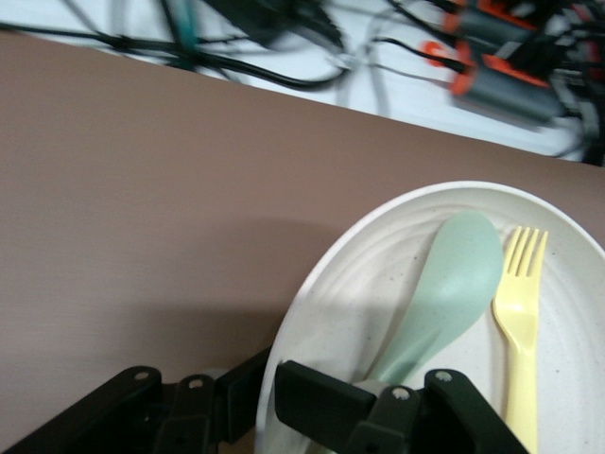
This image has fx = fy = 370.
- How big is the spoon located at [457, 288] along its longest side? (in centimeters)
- 7.6 centimeters.
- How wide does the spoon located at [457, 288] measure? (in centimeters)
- 3.0 centimeters.
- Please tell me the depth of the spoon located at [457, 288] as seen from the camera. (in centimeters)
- 15.8 centimeters.
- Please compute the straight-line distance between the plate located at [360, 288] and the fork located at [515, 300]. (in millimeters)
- 77 millimeters.
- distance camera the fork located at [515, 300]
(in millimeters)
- 172 millimeters.
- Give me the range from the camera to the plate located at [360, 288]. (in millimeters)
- 160 millimeters.
